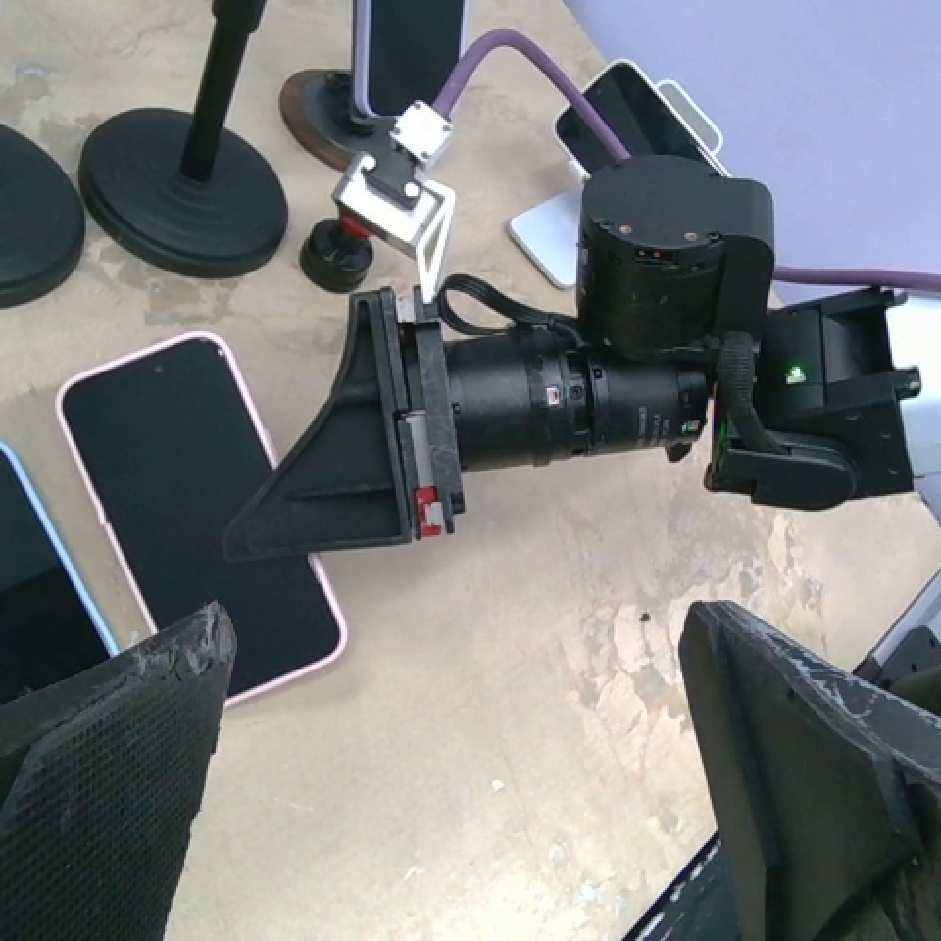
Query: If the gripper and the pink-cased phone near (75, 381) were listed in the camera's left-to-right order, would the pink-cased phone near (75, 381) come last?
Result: No.
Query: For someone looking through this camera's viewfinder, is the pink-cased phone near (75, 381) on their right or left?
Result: Left.
